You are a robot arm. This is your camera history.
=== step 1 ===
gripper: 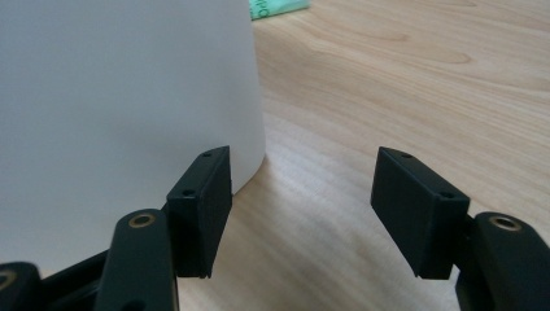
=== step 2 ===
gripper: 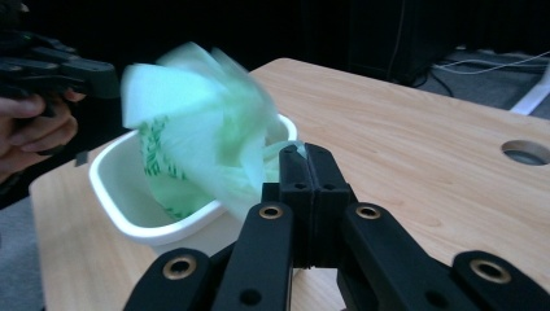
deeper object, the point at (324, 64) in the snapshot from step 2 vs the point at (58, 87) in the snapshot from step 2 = point at (324, 64) in the snapshot from step 2
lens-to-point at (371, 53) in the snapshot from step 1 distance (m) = 0.193
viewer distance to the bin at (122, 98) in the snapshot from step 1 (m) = 0.071
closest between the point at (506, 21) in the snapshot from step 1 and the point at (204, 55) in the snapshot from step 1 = point at (204, 55) in the snapshot from step 1
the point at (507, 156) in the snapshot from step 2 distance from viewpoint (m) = 0.345
